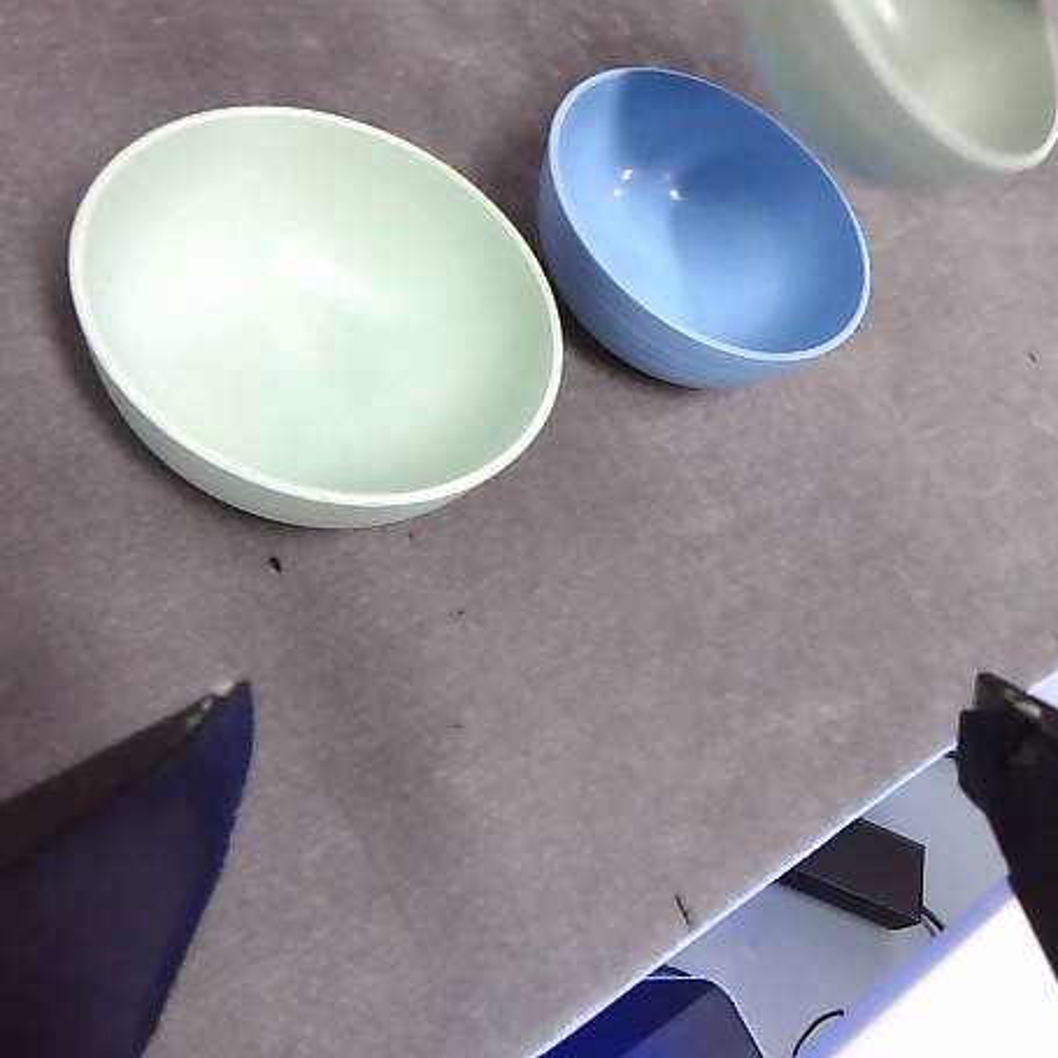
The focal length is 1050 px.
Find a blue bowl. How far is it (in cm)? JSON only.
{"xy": [701, 238], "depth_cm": 45.8}
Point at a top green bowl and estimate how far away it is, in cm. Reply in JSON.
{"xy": [319, 324], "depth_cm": 35.6}
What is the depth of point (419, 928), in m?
0.29
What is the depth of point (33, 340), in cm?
31.8
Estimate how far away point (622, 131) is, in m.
0.43
